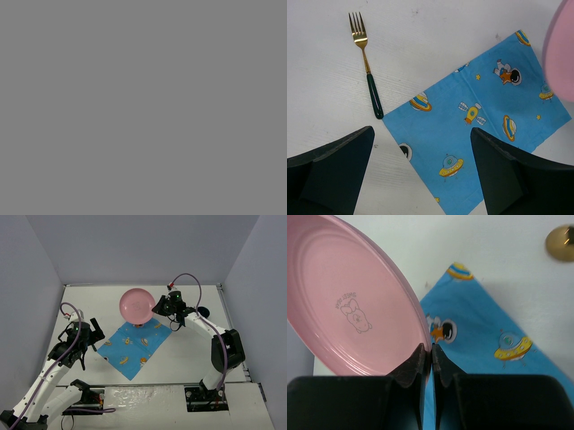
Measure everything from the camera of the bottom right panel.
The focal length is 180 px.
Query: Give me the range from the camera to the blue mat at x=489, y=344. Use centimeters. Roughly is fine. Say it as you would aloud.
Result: twenty-seven centimetres
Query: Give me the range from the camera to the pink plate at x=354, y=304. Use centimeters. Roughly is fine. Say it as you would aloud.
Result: eighteen centimetres
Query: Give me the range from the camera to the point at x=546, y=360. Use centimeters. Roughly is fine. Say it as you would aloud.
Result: twenty-three centimetres
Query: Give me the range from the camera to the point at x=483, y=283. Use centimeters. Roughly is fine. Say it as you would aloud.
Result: twenty-eight centimetres
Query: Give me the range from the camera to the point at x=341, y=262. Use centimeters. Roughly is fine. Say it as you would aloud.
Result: sixteen centimetres
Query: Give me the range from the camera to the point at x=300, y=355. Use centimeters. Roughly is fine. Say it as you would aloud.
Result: sixty-four centimetres
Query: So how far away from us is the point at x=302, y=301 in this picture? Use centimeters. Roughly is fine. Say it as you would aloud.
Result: twenty-one centimetres
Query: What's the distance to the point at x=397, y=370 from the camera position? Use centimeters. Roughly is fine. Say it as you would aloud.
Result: nine centimetres
